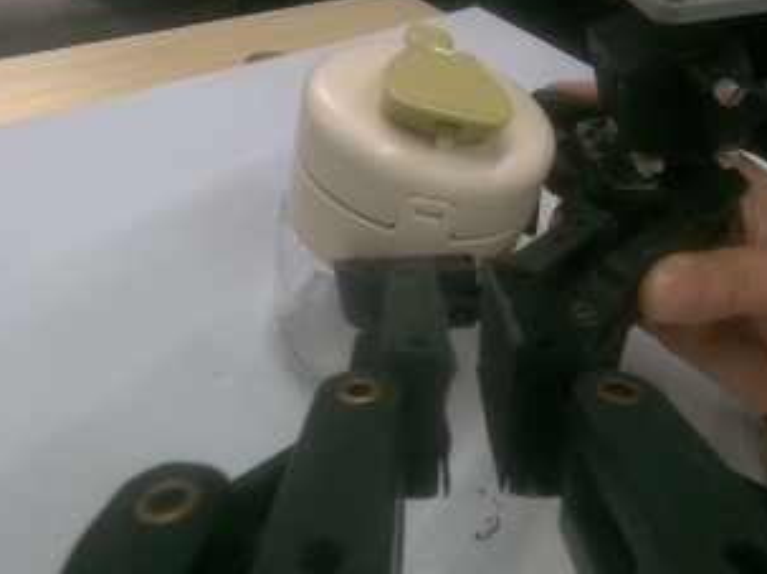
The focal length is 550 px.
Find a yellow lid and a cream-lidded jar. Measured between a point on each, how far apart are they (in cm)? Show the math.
Yellow lid: pixel (444, 97), depth ≈ 13.9 cm
Cream-lidded jar: pixel (426, 140), depth ≈ 14.3 cm
Gap in the image plane ≈ 1.1 cm
Depth gap = 14.3 - 13.9 = 0.4 cm
Distance = sqrt(gap in the image plane^2 + depth gap^2) = sqrt(1.1^2 + 0.4^2) = 1.2 cm
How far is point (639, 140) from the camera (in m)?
0.16
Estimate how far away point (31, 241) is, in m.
0.24
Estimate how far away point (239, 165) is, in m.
0.30
